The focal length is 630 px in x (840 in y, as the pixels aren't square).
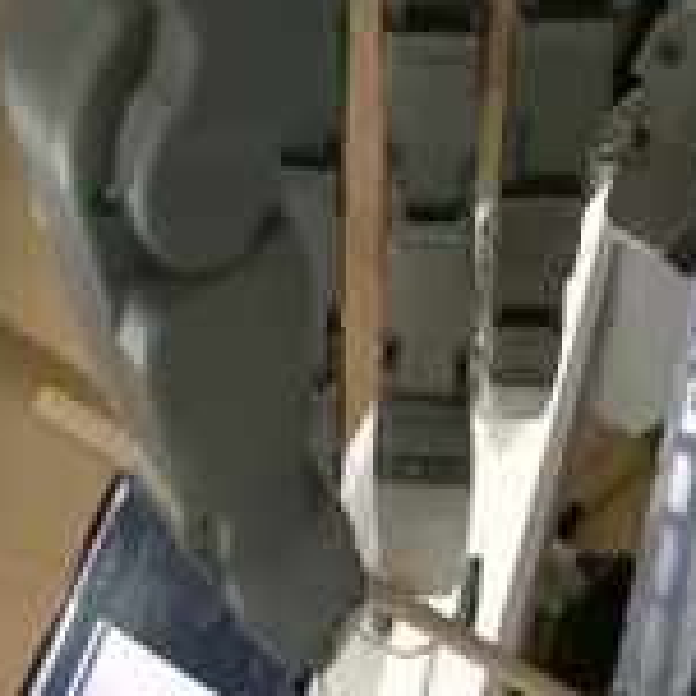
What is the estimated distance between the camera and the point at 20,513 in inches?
94.65

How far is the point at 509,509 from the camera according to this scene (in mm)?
586

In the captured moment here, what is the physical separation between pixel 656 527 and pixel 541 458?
0.325 metres

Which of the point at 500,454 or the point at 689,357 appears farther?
the point at 500,454

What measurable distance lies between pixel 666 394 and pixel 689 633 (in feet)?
1.615

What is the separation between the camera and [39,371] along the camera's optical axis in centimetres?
252.4

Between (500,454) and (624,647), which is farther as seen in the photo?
(500,454)

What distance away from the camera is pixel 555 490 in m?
0.550

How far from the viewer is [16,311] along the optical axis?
2.435m

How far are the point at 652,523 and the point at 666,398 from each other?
454 millimetres

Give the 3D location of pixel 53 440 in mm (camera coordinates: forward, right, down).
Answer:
(2480, -1118, 268)

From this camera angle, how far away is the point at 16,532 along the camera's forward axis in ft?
7.827

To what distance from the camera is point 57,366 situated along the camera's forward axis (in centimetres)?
254.4

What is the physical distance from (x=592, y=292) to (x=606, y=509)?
1.400 meters

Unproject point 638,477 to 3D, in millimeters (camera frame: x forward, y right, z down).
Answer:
(1738, 834, 279)

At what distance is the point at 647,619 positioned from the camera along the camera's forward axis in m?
0.221
